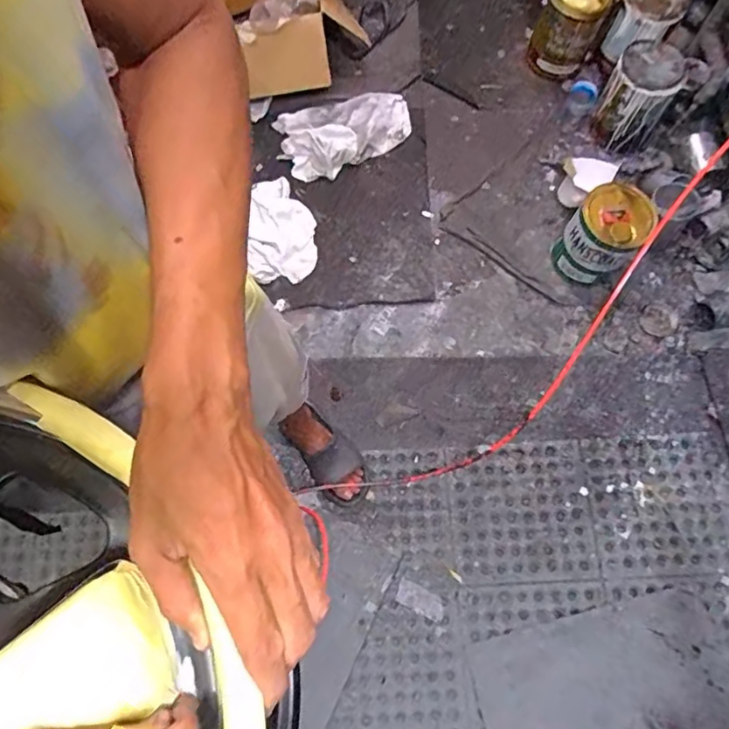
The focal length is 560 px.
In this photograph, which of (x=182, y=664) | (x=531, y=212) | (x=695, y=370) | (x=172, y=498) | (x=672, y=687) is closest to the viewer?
(x=172, y=498)

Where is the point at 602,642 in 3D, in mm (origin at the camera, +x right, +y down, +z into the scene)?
(478, 557, 1130)

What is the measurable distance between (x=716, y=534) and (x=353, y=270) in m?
0.989

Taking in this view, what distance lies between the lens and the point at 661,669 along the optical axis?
3.622ft

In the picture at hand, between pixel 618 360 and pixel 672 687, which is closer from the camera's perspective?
pixel 672 687

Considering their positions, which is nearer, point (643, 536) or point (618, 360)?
point (643, 536)

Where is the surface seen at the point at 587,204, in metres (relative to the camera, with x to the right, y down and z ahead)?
(0.533, -0.383, 1.344)

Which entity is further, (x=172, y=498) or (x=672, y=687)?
(x=672, y=687)

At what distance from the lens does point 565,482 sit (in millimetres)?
1220

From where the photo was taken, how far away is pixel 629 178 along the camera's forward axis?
1.423 meters

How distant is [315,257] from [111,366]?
1.044m

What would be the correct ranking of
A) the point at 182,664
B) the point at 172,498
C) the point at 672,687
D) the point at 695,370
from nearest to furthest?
1. the point at 172,498
2. the point at 182,664
3. the point at 672,687
4. the point at 695,370

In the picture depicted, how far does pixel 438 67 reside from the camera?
159.7 cm

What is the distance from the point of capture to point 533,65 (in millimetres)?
1572

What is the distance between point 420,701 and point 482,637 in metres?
0.170

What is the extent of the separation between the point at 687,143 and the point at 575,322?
2.018 feet

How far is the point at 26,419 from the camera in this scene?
32.9 centimetres

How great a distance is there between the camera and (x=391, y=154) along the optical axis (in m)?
1.481

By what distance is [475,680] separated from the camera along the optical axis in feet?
3.633

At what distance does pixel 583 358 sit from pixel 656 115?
631 mm

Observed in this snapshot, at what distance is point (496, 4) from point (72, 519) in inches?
68.19

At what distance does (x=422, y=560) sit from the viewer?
1174 mm

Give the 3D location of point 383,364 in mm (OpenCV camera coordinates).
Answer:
(44, -1, 1316)
